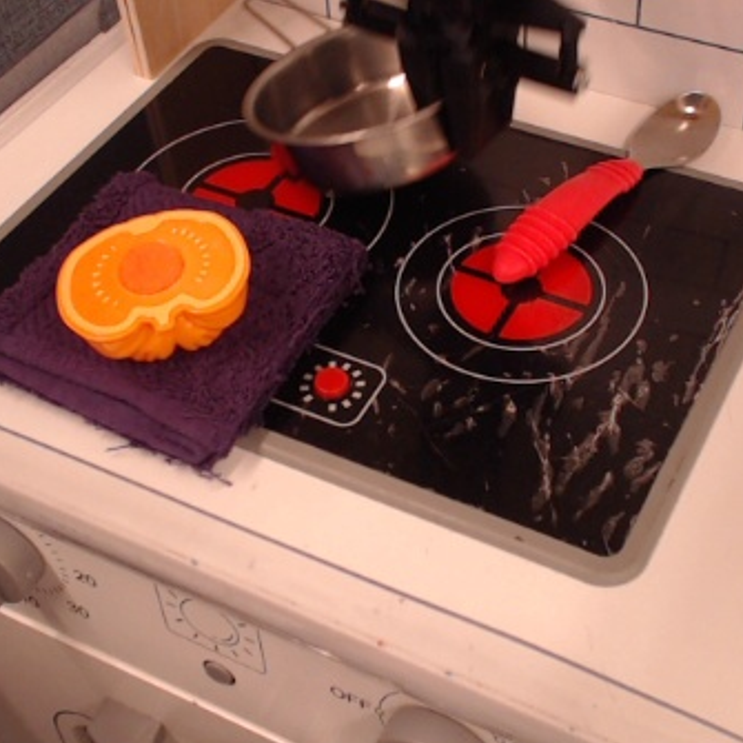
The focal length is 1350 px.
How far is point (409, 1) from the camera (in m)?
0.476
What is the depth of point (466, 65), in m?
0.465
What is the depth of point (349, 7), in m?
0.497
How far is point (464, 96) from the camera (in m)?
0.478
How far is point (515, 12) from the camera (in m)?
0.449
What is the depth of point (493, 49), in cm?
46.2
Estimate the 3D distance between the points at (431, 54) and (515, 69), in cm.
3.3
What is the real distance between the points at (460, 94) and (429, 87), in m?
0.014
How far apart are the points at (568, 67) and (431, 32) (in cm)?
5.4
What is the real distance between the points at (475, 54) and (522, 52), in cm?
1.6
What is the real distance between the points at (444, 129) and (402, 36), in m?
0.045
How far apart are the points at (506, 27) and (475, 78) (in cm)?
2.0
